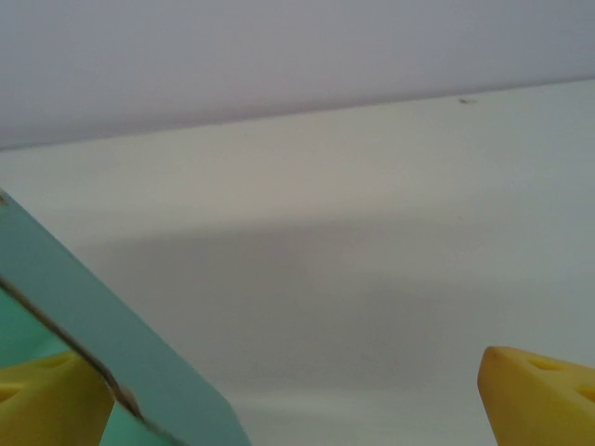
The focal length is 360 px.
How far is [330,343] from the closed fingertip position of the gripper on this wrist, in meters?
0.167

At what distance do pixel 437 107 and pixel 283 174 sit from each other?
19.8 centimetres

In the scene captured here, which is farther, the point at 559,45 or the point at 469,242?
the point at 559,45

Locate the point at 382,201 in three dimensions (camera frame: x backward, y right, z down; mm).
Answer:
(-334, 77, -19)

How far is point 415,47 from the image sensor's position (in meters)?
0.427

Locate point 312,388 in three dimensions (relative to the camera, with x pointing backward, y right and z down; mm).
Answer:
(-234, 9, 108)

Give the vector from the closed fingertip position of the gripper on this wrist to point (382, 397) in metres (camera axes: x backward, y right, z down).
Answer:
(-0.128, 0.050, 0.072)

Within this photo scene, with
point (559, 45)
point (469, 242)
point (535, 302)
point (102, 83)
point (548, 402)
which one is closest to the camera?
point (548, 402)

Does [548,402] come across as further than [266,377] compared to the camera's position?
No

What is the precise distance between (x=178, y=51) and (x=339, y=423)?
1.514ft

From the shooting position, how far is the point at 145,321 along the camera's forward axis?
297 mm

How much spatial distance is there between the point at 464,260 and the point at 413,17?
0.944 feet

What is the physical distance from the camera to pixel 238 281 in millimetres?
306

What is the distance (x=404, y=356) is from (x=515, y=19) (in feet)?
1.255

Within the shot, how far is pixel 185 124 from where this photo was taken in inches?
21.61

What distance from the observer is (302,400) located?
0.230 meters

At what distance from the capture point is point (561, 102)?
38.1cm

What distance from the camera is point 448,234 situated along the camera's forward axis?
29.4cm

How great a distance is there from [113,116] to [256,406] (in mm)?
507

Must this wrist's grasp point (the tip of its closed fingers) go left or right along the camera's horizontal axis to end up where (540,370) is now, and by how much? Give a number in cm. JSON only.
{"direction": "right", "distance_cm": 5.1}

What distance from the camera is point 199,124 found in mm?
544

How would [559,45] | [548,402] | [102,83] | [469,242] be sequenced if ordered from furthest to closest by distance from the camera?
[102,83] > [559,45] > [469,242] > [548,402]

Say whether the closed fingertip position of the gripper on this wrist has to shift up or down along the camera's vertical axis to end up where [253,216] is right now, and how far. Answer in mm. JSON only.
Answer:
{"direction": "up", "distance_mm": 41}

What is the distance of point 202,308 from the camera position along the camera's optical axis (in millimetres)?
295

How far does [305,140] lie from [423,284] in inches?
9.05

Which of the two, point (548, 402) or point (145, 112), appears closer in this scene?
point (548, 402)

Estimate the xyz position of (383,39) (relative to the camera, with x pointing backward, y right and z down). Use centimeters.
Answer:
(-42.4, 9.9, -21.5)
